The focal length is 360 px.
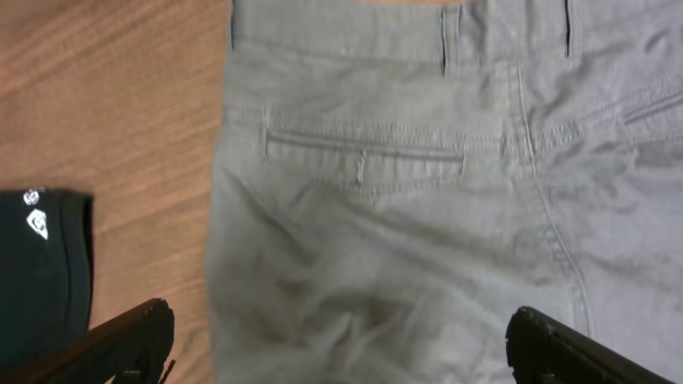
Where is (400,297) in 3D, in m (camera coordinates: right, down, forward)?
(0.041, 0.073, 0.247)

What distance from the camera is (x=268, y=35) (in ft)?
0.83

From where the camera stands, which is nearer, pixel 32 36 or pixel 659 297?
pixel 659 297

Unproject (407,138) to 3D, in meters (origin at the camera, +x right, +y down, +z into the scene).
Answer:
(0.046, -0.038, 0.248)

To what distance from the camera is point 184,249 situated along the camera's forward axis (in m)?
0.25

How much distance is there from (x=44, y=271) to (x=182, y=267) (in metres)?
0.10

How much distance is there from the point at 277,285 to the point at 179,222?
84 millimetres

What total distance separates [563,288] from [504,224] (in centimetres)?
6.0

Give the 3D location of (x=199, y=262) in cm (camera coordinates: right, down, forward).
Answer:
(-10.2, 5.0, 25.3)

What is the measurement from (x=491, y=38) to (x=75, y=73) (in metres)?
0.30

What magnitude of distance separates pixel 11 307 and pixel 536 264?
14.49 inches

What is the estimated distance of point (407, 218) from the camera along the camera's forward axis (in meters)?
0.25

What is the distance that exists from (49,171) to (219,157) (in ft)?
0.42

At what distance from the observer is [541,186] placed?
0.24 m

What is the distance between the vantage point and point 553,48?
244mm

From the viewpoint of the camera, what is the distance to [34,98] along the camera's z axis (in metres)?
0.26

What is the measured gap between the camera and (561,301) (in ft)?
0.79

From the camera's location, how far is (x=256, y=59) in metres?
0.25

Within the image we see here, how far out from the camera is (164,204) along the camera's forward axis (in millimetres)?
255
